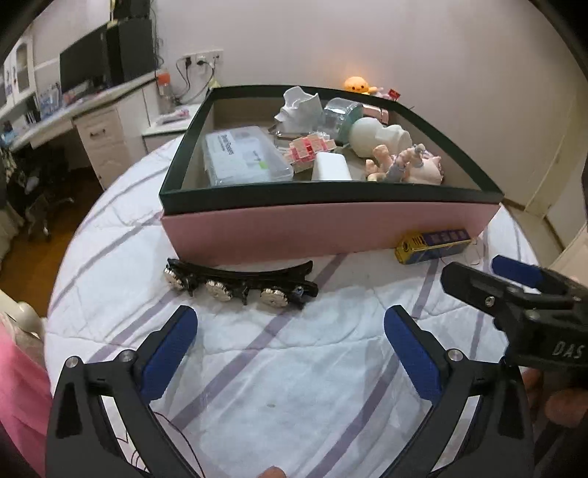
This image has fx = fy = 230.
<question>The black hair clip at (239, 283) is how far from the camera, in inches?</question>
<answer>Close to 4.8 in.</answer>
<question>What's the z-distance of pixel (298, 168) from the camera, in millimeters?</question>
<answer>174 mm.</answer>
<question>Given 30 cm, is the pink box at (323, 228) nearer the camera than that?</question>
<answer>Yes.</answer>
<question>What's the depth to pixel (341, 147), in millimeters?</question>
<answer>Looks like 245 mm.</answer>
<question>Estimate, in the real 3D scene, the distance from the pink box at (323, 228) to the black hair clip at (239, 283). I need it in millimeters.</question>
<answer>That's roughly 57 mm.</answer>
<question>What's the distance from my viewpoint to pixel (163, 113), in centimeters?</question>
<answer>The depth is 100.2 cm.</answer>
